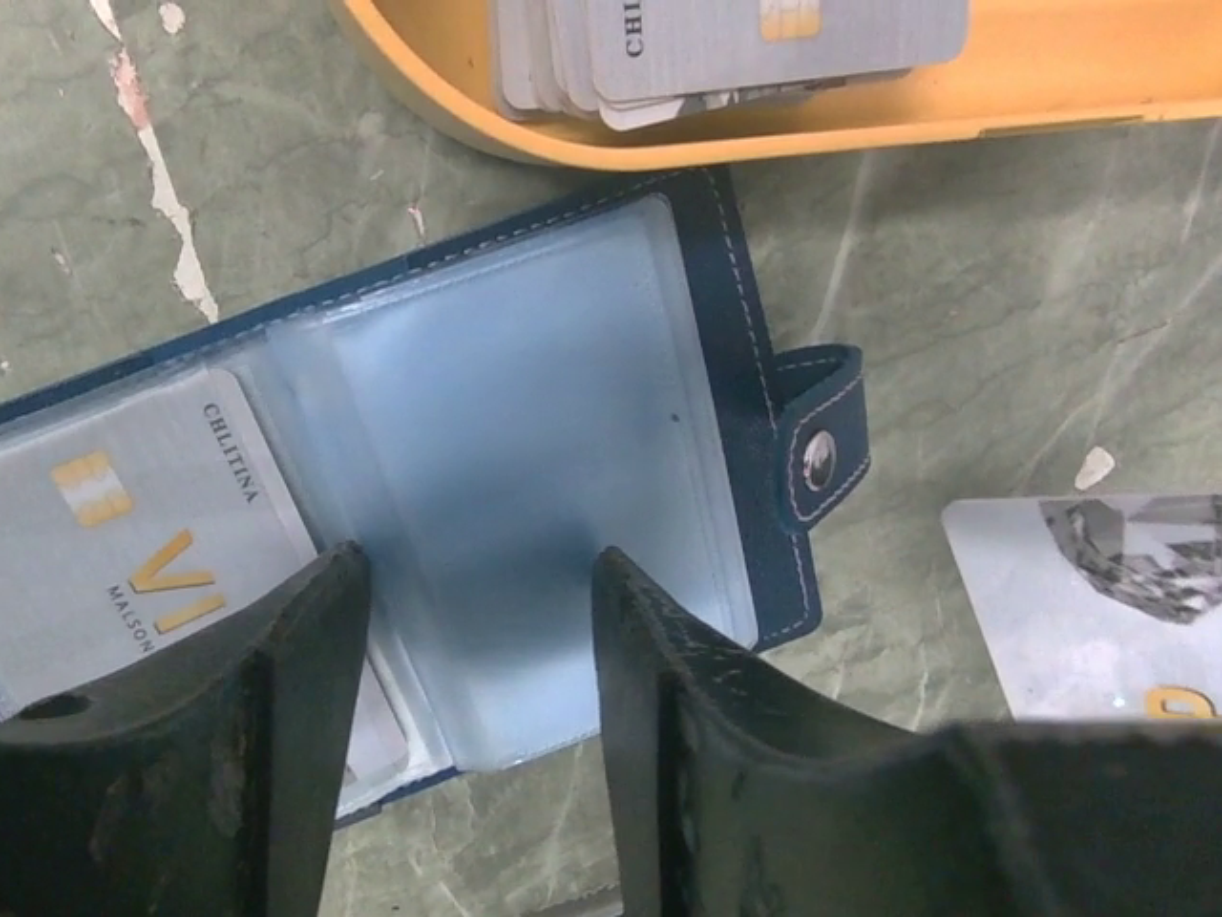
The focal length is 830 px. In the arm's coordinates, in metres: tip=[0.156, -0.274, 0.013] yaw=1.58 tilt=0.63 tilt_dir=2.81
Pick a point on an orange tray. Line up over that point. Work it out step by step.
Orange tray: pixel (1072, 62)
Spot straight below the gripper: (477, 560)
Offset right in the image ≈ 0.107 m
Offset up in the image ≈ 0.088 m
Image right, in the arm's axes = (cos(yaw), sin(yaw)) = (cos(1.58), sin(1.58)) = (-0.009, 1.000)
Image up, in the arm's axes = (-sin(yaw), cos(yaw)) = (-1.000, -0.009)
Move = offset right × image right + offset up × image up = 0.107 × (-0.009, 1.000) + 0.088 × (-1.000, -0.009) = (-0.089, 0.106) m
Goal = tip + move = (0.156, -0.274) + (-0.089, 0.106) = (0.067, -0.168) m
Length of the move = √((-0.089)² + 0.106²) = 0.138 m
Lined up to begin with (within 0.02 m)? 0.138 ≥ 0.02, so no
